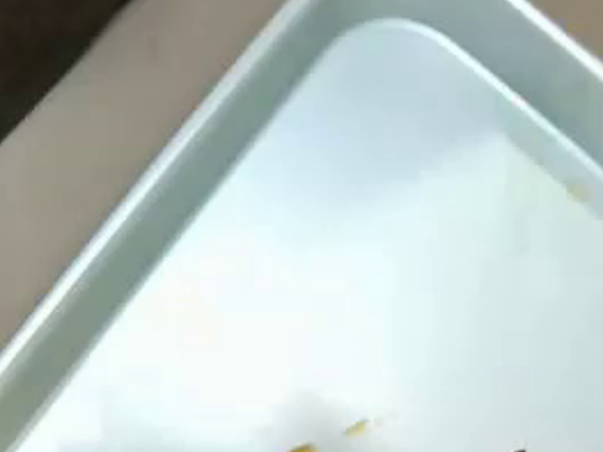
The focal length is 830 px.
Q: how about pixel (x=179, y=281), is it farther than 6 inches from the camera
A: Yep.
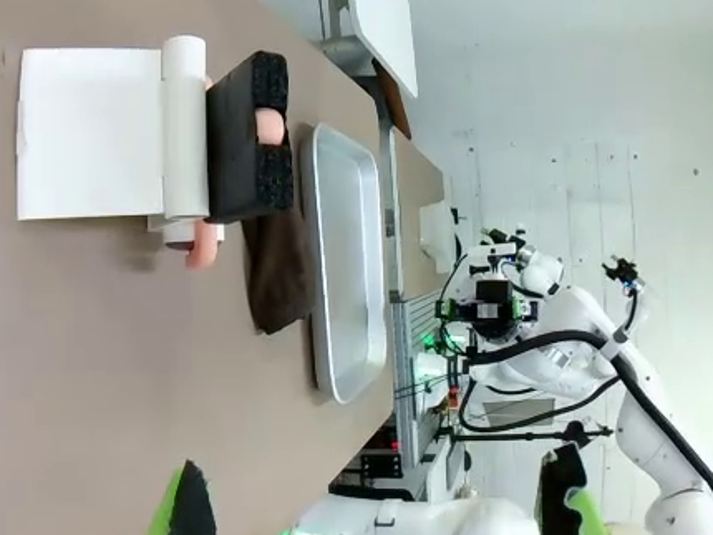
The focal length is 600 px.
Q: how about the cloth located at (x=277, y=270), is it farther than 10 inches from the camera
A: Yep.
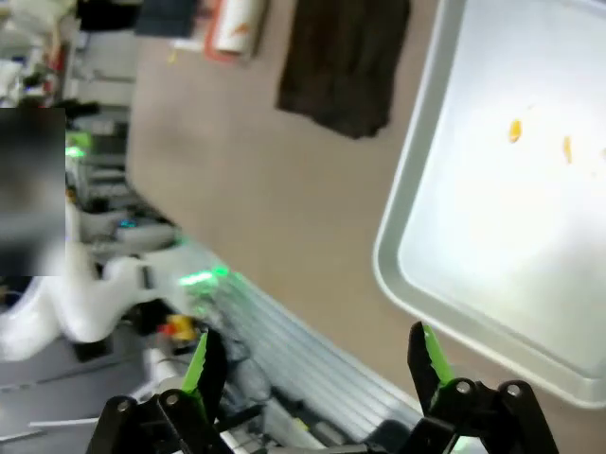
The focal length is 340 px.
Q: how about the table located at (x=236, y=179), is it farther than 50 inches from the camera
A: Nope.
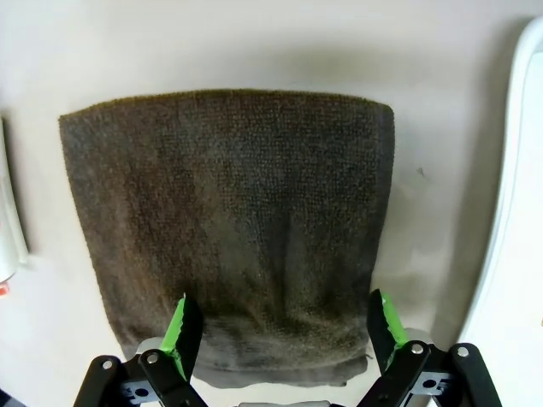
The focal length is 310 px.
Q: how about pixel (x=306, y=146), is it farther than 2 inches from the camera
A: Yep.
